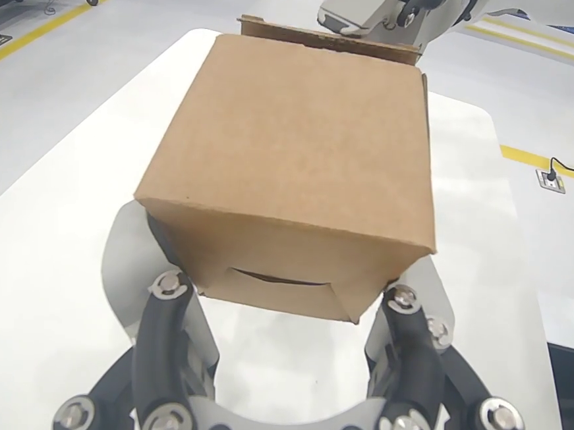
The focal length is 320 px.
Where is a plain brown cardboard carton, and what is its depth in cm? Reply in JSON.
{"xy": [295, 141], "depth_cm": 9.6}
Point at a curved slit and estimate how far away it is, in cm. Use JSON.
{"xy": [274, 280], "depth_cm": 11.0}
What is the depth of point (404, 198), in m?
0.088
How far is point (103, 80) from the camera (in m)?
1.507
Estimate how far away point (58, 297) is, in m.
0.273
